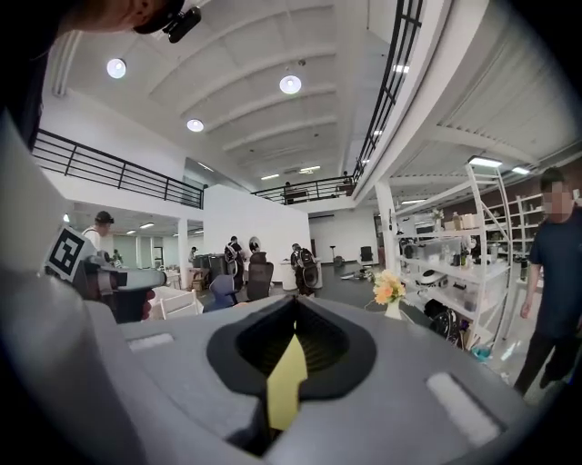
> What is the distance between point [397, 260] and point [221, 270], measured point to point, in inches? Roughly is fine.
176in
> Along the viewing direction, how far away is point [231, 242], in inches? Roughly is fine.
147in
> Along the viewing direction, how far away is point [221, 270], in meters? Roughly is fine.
3.63m
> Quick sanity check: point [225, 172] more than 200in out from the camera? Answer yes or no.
yes
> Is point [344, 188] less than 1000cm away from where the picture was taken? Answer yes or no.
yes
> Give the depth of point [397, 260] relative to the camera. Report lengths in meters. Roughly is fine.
2.43m
